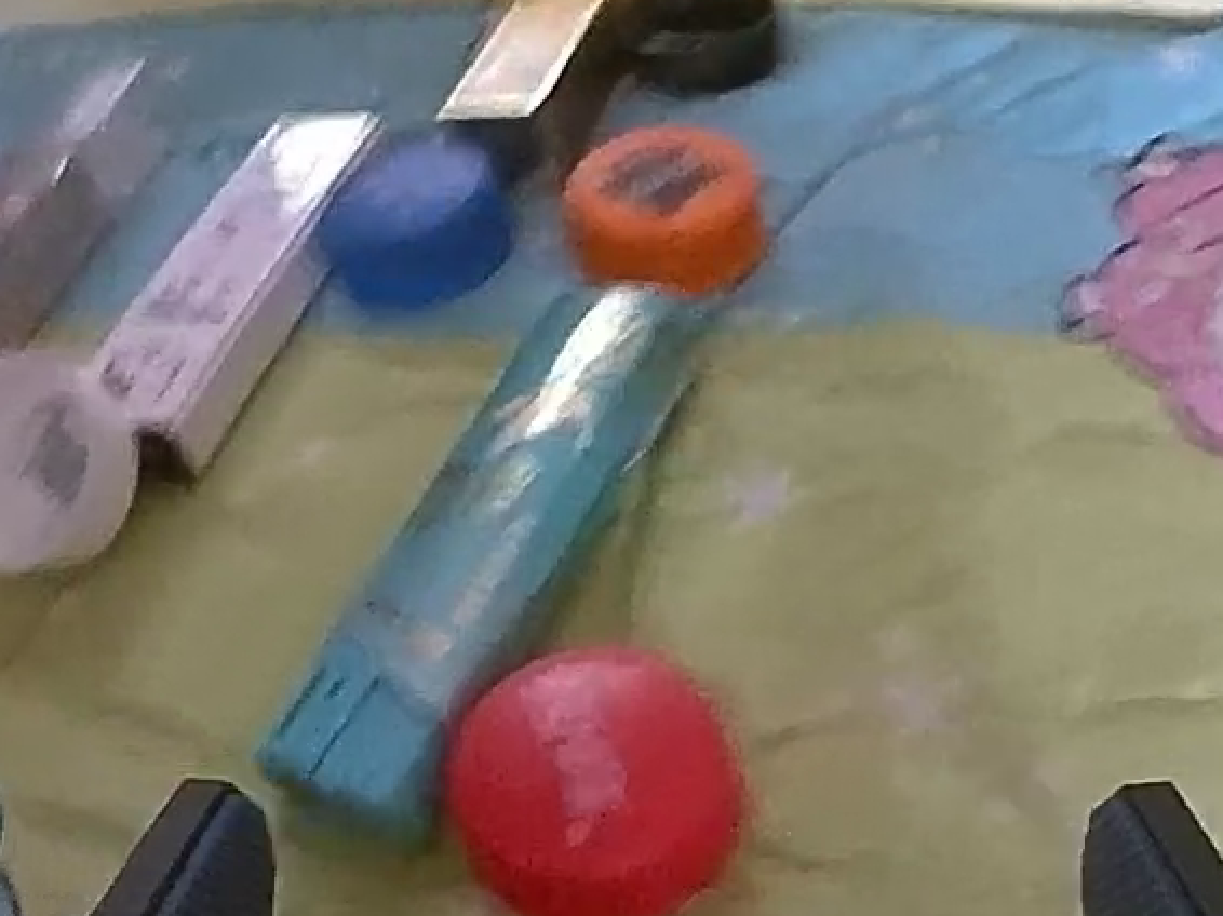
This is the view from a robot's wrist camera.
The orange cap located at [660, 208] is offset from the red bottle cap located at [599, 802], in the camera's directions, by 0.5 centimeters right, 7.0 centimeters up and 6.5 centimeters forward.
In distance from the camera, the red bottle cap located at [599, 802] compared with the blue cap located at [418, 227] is closer.
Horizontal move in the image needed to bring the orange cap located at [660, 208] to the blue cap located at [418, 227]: left.
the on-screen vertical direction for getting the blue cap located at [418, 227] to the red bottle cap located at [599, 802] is down
